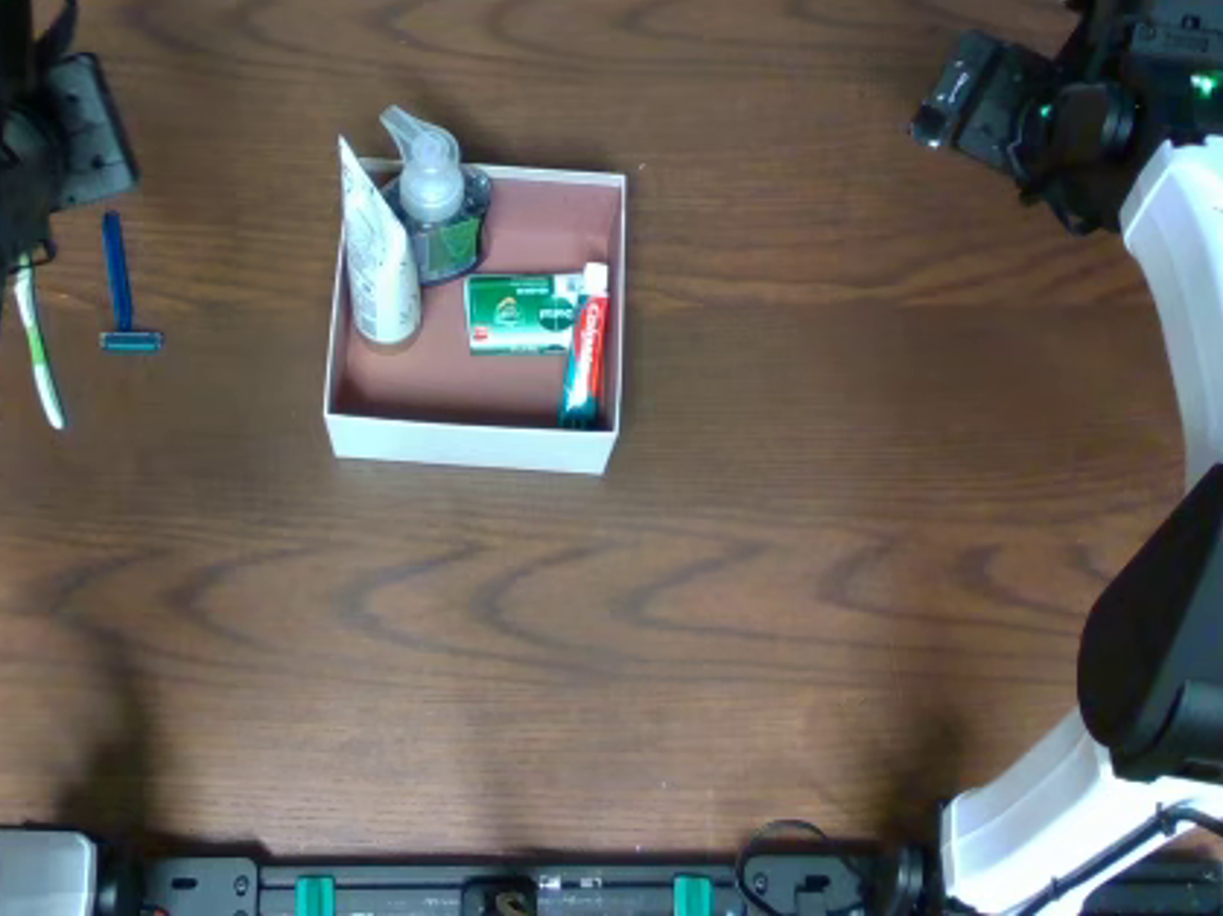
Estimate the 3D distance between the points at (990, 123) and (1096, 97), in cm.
15.6
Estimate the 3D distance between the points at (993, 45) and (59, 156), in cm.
52.6
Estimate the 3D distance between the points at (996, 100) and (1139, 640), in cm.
37.3
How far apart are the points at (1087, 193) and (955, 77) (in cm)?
9.9
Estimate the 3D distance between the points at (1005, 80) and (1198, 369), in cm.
28.4
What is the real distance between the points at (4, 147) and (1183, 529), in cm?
46.6
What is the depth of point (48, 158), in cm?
59.0
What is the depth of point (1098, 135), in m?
0.59
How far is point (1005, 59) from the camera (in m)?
0.75
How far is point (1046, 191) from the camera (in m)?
0.76
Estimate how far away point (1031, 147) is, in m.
0.72
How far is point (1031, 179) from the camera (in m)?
0.76
